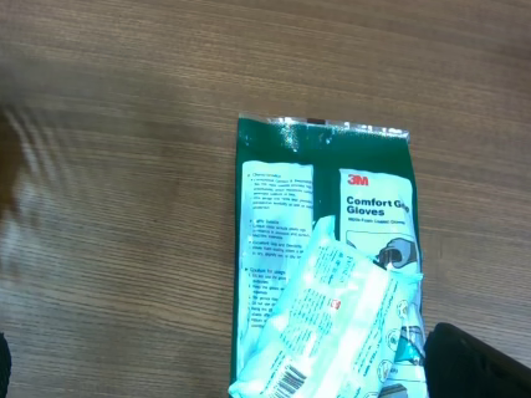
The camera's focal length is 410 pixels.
Which side of the fingers is the barcode at column 291, row 379 on, and how far over? -> Right by 40 mm
Question for the scene: gripper goes 48 mm ahead in its facing direction — is the package at column 316, row 367 still beyond it? True or false? -> True
Along the gripper's pointing direction, would the barcode at column 291, row 379 lie beyond a 60 mm advance? True or false? -> True
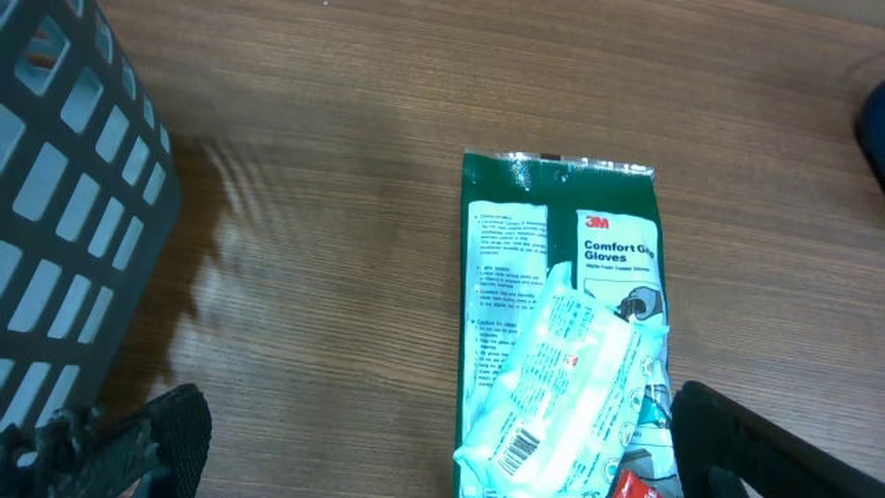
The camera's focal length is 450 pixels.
Which side of the fingers is the package at column 551, row 430 on, and how far over? -> Right by 54 mm
Question for the scene: gripper goes 40 mm ahead in its facing direction — is the barcode at column 523, row 444 still beyond it? True or false? -> True
Along the gripper's pointing direction, would the package at column 551, row 430 lie beyond a 50 mm advance? True or false? -> True
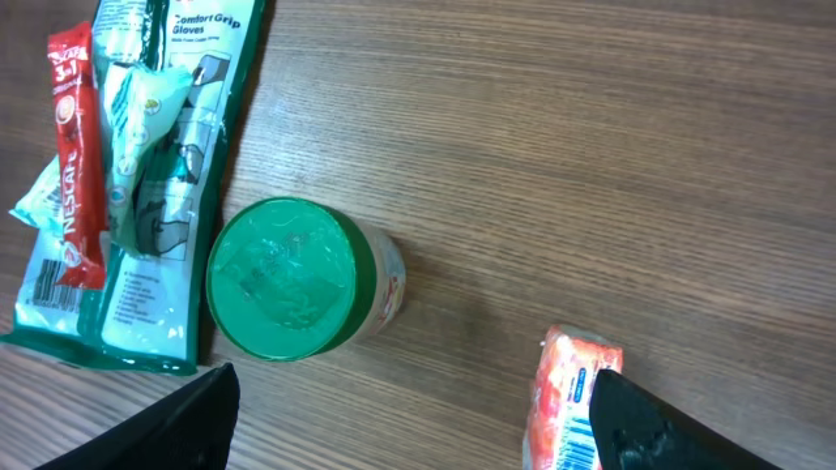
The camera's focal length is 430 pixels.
Which side of the fingers is the green lid at column 291, row 274 on, and how far over? -> Left by 48 mm
Question for the scene: gripper goes 120 mm ahead in its facing direction — is the green lid at column 291, row 274 still beyond it? True or false? -> False
Along the gripper's pointing direction, would the package at column 558, row 444 lie beyond a 90 mm advance? True or false? -> False
